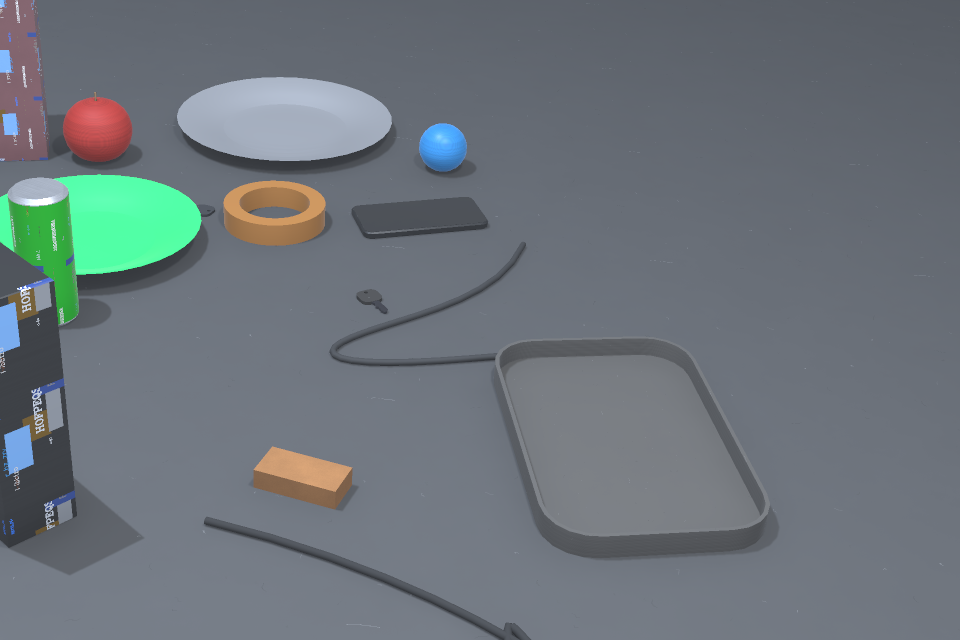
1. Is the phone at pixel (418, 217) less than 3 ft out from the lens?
No
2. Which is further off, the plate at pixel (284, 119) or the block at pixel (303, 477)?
plate
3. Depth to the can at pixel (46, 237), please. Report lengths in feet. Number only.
4.2
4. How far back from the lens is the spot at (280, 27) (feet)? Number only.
6.8
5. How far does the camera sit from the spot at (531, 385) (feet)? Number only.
4.2
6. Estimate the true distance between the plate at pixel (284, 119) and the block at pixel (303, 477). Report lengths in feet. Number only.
2.5
